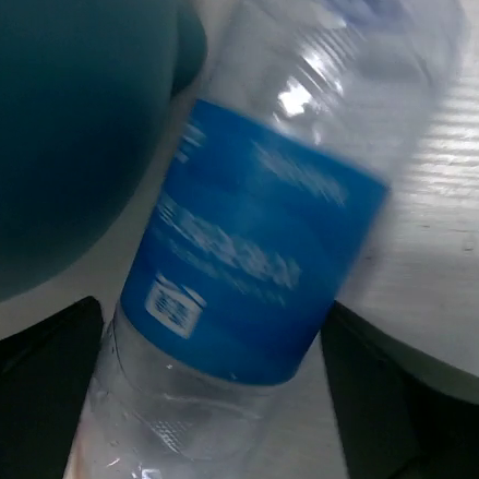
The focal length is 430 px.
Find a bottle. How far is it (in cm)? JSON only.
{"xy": [324, 83], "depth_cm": 11.7}
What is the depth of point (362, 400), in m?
0.106
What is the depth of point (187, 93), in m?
0.172
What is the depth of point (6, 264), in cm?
13.4
